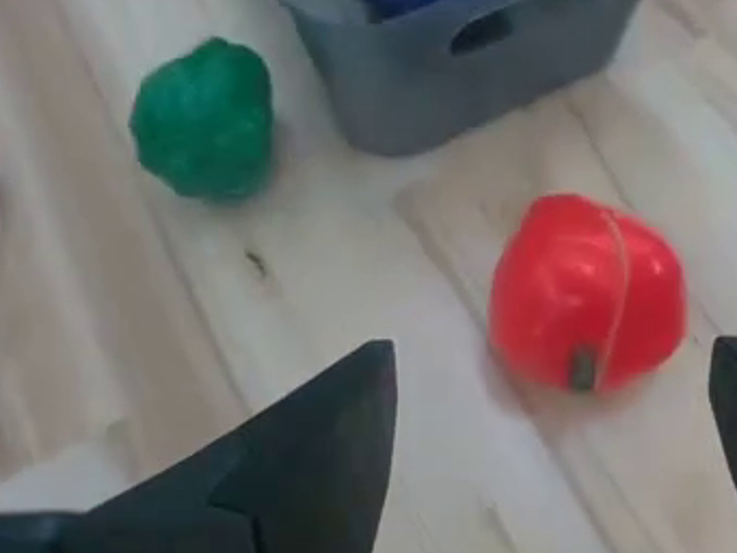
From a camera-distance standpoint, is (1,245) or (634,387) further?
(1,245)

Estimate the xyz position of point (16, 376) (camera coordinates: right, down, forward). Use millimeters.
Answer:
(-114, 33, 255)

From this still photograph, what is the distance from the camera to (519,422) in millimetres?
224

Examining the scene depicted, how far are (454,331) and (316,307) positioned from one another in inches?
1.90

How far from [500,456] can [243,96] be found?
14.4cm

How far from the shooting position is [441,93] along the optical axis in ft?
0.77

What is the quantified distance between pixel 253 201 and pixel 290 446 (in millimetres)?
203

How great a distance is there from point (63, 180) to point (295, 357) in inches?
4.55

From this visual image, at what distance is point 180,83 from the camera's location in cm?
23.5

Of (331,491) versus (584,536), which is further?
(584,536)

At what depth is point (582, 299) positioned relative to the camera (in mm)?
186

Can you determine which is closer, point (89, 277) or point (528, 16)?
point (528, 16)

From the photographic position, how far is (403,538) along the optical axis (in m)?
0.22

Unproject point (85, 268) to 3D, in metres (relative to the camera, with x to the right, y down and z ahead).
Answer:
(-0.097, -0.003, 0.267)

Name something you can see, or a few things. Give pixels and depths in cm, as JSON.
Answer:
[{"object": "red pepper", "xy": [584, 290], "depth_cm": 18.6}]

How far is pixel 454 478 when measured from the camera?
221 mm

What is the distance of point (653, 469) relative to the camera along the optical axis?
0.21m

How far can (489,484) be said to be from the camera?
0.716ft
